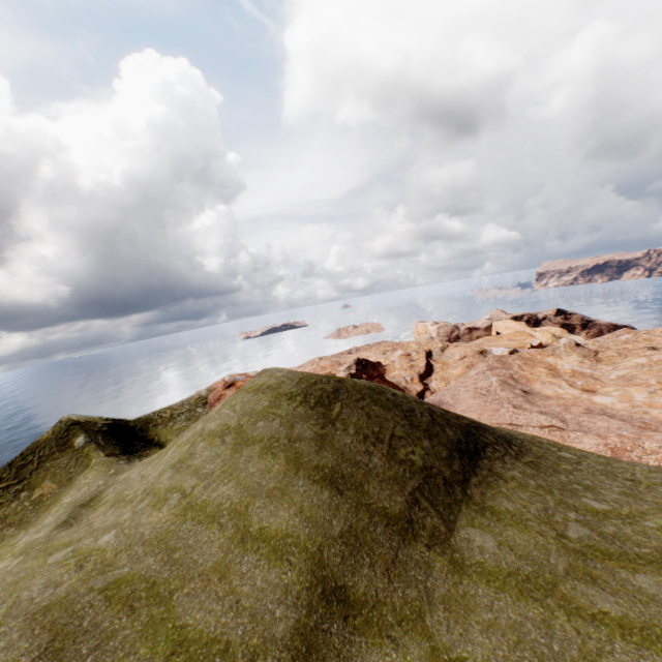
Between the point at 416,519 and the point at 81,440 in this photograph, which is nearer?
the point at 416,519

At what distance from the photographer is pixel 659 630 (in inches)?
327

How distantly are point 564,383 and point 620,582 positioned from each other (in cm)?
3443

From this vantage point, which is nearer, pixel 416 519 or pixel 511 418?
pixel 416 519

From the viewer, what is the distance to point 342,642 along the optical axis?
8.27m

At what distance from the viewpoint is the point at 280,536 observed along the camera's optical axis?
10.5 metres

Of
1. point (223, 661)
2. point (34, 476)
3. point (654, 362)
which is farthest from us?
point (654, 362)

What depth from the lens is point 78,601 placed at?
29.5 feet

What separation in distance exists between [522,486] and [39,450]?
33172 mm

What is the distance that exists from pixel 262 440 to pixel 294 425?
1.50 meters

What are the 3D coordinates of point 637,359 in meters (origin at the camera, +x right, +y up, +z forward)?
(38.39, -3.56, 41.44)

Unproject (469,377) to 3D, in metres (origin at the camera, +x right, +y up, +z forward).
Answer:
(19.05, -6.35, 45.66)

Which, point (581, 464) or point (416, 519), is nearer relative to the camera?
point (416, 519)

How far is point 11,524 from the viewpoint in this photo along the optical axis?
843 inches

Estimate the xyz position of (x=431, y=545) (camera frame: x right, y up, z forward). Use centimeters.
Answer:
(328, -698, 1077)

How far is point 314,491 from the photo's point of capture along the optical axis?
39.7 feet

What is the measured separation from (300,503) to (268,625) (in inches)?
142

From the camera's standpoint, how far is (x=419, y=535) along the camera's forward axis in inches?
435

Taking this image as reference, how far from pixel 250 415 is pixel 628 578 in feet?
47.9

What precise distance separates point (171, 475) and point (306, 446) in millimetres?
6248

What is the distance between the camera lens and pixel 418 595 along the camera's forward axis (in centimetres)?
922

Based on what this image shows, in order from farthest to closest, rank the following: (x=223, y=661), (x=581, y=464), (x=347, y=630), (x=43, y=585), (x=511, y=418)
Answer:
(x=511, y=418)
(x=581, y=464)
(x=43, y=585)
(x=347, y=630)
(x=223, y=661)

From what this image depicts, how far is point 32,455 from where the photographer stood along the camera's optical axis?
2544 cm
